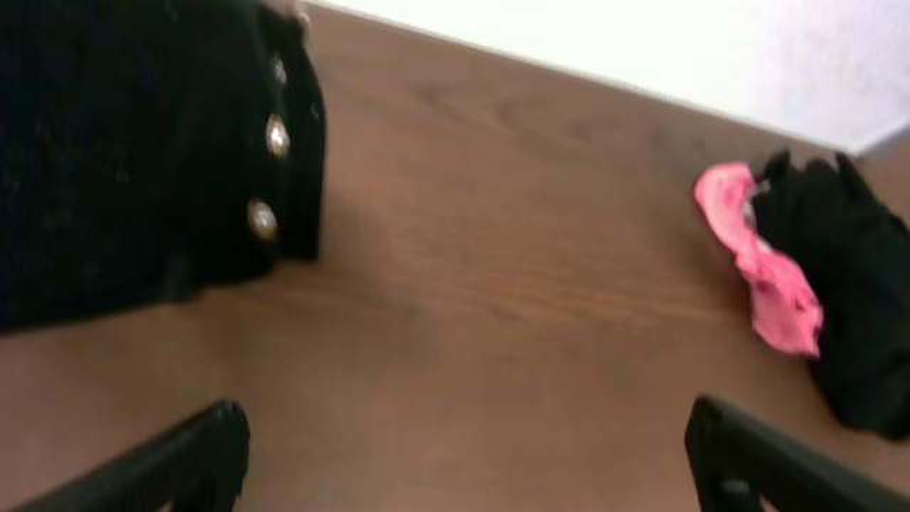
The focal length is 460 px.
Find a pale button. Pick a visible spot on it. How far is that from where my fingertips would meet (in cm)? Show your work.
Where the fingertips would meet: at (454, 420), depth ≈ 9.5 cm
Pale button: at (276, 132), depth ≈ 32.2 cm
Forward = object depth - fingertip depth = 32.2 - 9.5 = 22.7 cm
Right of the fingertips ≈ -12.7 cm
Down from the fingertips ≈ -12.0 cm
Distance = sqrt(forward^2 + right^2 + down^2) = sqrt(22.7^2 + (-12.7)^2 + (-12.0)^2) = 28.6 cm
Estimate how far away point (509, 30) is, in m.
0.55
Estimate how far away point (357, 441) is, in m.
0.32
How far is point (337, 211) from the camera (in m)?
0.39
